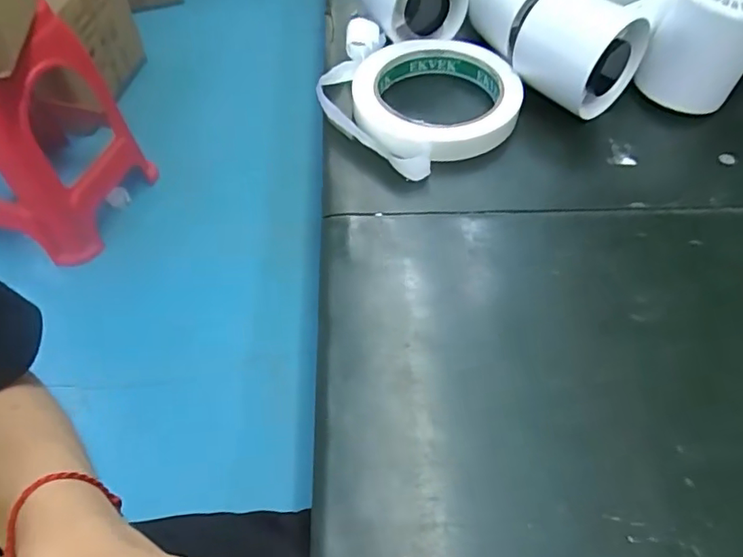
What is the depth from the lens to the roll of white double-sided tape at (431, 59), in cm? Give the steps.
Edge pixels: (346, 31), (517, 122)
Physical size across the view ≈ 12.6 cm
Size in pixels = √((517 − 346)² + (122 − 31)²) = 194 px
Focal length ≈ 530 px
Depth = focal length × physical size ÷ size in pixels = 530 × 12.6 ÷ 194 = 34.4 cm
